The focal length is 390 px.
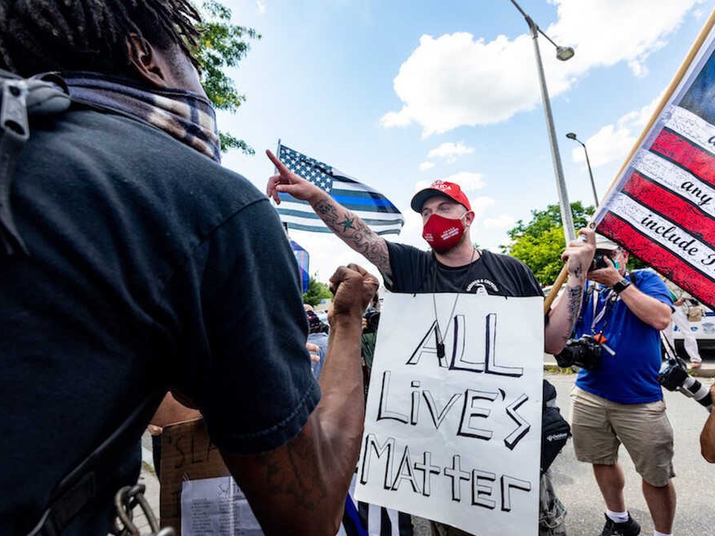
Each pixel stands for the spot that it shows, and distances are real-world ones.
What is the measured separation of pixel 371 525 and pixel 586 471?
112 inches

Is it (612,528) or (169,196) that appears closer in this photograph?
(169,196)

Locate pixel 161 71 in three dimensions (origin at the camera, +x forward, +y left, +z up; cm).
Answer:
(86, 43, 43)

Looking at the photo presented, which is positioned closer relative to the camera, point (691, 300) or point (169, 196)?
point (169, 196)

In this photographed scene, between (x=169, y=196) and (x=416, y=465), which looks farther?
(x=416, y=465)

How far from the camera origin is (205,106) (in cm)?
92

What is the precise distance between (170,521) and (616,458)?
10.5 ft

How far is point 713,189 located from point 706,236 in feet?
0.81

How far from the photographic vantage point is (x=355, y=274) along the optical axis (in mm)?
1248

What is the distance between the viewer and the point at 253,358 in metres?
0.59

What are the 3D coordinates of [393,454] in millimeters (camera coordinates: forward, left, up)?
(2073, -187, -979)

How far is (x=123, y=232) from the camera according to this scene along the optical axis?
0.51m

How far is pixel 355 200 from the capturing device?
16.3 feet

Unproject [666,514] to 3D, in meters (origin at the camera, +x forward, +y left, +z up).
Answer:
(2.75, -2.17, -1.73)

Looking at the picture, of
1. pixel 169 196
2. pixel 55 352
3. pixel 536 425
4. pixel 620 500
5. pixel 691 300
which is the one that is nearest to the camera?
pixel 55 352

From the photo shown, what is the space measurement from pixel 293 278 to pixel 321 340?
13.2 feet

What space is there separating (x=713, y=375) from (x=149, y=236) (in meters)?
9.58

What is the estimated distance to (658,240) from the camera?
2213 mm

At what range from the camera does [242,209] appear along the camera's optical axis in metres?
0.61

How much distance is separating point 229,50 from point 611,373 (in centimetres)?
865

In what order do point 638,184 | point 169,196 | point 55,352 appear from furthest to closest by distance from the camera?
1. point 638,184
2. point 169,196
3. point 55,352

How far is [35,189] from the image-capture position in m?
0.46

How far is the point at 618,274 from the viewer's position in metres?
2.89
